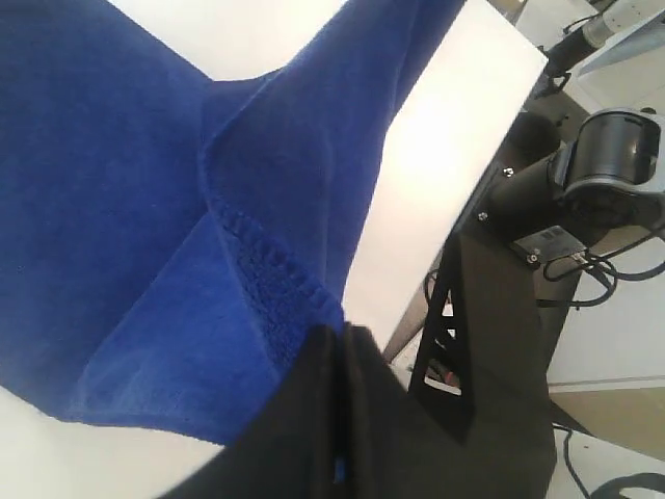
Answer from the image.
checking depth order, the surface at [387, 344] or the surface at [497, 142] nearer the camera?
the surface at [387, 344]
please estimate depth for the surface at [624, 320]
171.0 centimetres
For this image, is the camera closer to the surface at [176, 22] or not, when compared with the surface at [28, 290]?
no
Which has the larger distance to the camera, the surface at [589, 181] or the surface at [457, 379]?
the surface at [457, 379]
